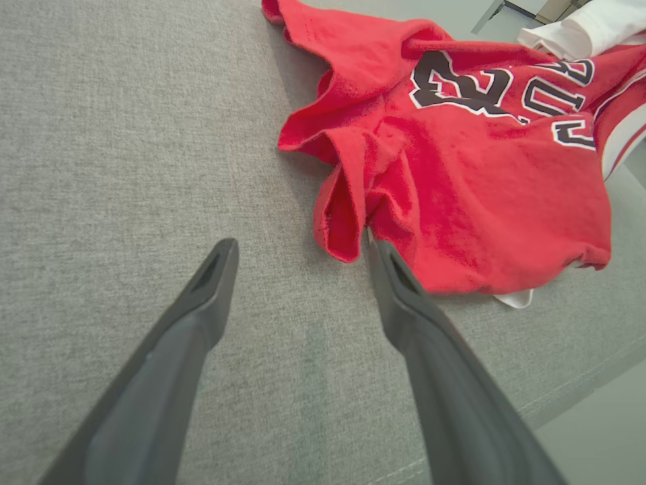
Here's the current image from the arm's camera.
extra camera distance the red jersey at (467,203) compared to the point at (80,345) - 8 centimetres
extra camera distance the point at (338,68) compared to the table at (29,168) - 6 centimetres
the point at (422,201) / the white sleeve at (602,26) distance - 24 centimetres
distance between the red jersey at (467,203) and the table at (29,168) - 19 centimetres
depth at the point at (389,372) - 15 centimetres
the white sleeve at (602,26) z-depth - 26 centimetres
the point at (134,77) depth (from camera) - 14 centimetres
